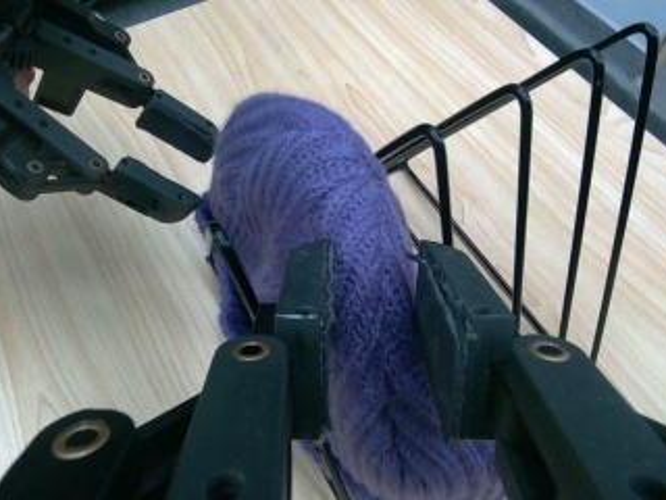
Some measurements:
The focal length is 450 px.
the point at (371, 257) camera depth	10.1 centimeters.
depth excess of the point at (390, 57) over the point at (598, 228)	7.3 centimeters.
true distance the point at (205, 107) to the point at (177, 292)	15.8 centimeters.
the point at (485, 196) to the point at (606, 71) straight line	120.2 centimeters.
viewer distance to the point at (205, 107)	36.1 centimeters.
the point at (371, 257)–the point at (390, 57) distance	34.0 centimeters.
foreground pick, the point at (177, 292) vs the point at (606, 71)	The point at (177, 292).
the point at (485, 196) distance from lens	32.8 centimeters.
